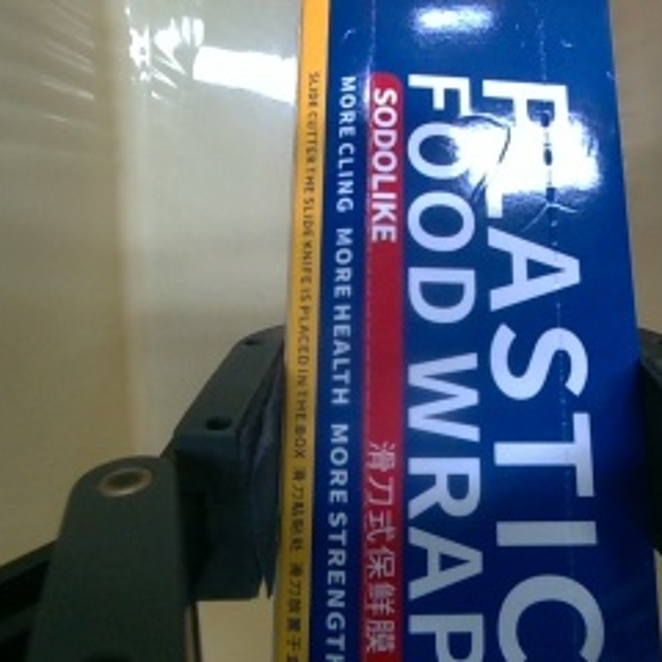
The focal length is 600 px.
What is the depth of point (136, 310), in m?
0.23
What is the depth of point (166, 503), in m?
0.06
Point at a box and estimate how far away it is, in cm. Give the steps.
Pixel: (467, 547)
Edges: (288, 331), (635, 331)
Size in the image = 635 - 288 = 347 px
True size: about 5.2 cm
Depth = focal length * true size / size in the image = 600 * 5.2 / 347 = 9.0 cm
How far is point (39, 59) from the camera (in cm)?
15.7
